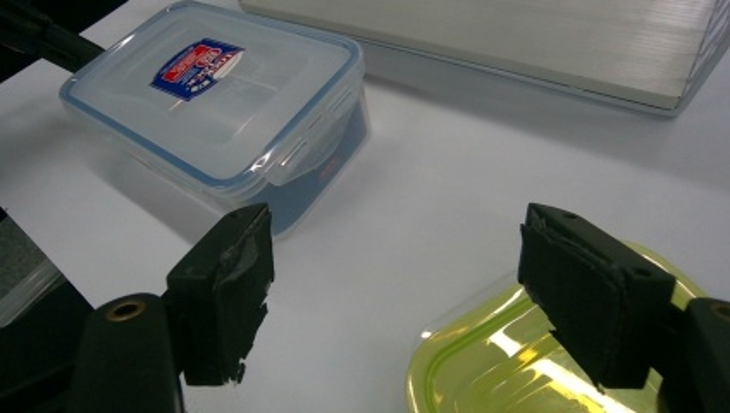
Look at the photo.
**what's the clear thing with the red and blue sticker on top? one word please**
container

**How much extra depth does the spot at [107, 267] have over the spot at [178, 274] (mm)?**
around 184 millimetres

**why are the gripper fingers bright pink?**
they aren't pink, they're black.

**Does the yellow-green lid at [517, 365] appear closer to the camera than the spot at [575, 21] in this picture? Yes or no?**
yes

**Work out how far the spot at [500, 240] is from the camera's viewpoint. [mm]**
around 209 millimetres

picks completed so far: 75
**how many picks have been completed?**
75 picks

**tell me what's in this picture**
a robot gripper's two black fingers are over a white surface with a couple of plastic containers and a flat silvery object at the back.

**Depth estimate for the spot at [102, 289], please. [mm]**
around 242 millimetres

